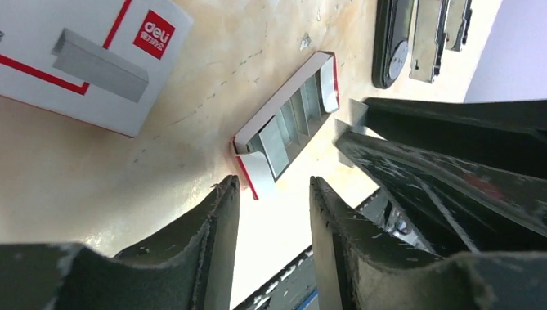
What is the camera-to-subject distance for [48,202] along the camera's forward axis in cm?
10.0

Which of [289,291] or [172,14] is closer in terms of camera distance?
[172,14]

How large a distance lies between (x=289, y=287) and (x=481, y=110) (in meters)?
0.21

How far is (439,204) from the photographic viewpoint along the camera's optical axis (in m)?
0.13

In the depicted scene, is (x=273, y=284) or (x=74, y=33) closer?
(x=74, y=33)

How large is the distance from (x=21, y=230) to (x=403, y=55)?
247 millimetres

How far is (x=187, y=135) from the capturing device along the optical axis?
0.13 m

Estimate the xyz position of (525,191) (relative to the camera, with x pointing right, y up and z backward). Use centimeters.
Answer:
(7.3, -1.1, -10.2)

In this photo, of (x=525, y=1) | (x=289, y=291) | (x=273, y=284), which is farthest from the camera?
(x=525, y=1)

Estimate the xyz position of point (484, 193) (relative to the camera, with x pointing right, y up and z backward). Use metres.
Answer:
(0.065, -0.012, -0.108)

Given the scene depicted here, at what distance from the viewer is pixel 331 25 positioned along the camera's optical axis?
0.597 ft

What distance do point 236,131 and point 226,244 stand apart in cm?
6.0

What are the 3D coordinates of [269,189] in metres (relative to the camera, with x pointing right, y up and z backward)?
(-0.002, -0.017, -0.177)

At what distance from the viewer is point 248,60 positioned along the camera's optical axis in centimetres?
14.2

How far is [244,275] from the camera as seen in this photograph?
218 mm

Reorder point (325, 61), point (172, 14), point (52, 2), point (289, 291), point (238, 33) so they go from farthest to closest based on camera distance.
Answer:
point (289, 291)
point (325, 61)
point (238, 33)
point (172, 14)
point (52, 2)

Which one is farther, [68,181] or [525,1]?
[525,1]

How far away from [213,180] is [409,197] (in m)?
0.08

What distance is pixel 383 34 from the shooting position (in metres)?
0.22

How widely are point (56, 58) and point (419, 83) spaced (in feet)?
1.15

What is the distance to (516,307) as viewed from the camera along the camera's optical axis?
0.104ft

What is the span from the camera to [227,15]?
0.405ft
